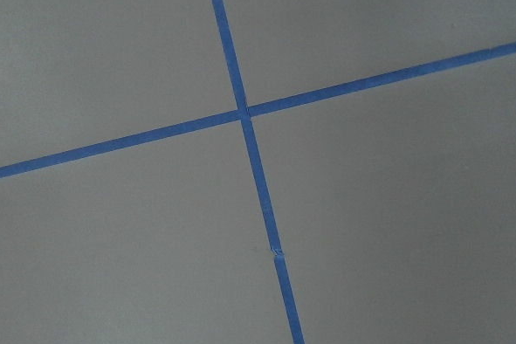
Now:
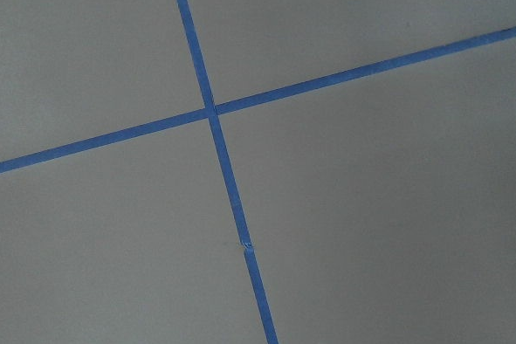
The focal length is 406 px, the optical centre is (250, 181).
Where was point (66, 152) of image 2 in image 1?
[95, 151]
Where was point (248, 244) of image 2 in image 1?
[278, 250]
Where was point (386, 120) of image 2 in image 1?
[426, 126]
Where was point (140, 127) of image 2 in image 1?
[170, 127]
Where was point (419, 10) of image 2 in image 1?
[465, 10]
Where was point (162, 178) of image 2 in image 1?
[192, 181]
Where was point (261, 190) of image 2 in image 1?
[293, 196]
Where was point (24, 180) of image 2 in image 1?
[51, 179]
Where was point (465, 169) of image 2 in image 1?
[507, 179]
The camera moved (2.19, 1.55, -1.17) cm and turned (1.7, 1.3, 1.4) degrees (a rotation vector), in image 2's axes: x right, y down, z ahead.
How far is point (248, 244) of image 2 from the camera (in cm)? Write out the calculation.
Same point in image 1: (278, 250)
Lens distortion: small
Without the rotation = (278, 250) rotated by (-1.7, -1.3, -1.4) degrees = (271, 262)
Parallax in x = 271 - 248 = 23 px
Pixels from centre = 271 - 250 = 21 px
Depth = (focal length · move right - pixels from centre · move ahead) / parallax = (406 · 2.19 - 21 · (-1.17)) / 23 = (889.14 - (-24.57)) / 23 = 913.71 / 23 = 39.7 cm
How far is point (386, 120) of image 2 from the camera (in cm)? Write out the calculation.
Same point in image 1: (426, 126)
Lens distortion: small
Without the rotation = (426, 126) rotated by (-1.7, -1.3, -1.4) degrees = (413, 135)
Parallax in x = 413 - 386 = 27 px
Pixels from centre = 413 - 250 = 163 px
Depth = (focal length · move right - pixels from centre · move ahead) / parallax = (406 · 2.19 - 163 · (-1.17)) / 27 = (889.14 - (-190.71)) / 27 = 1079.85 / 27 = 40.0 cm
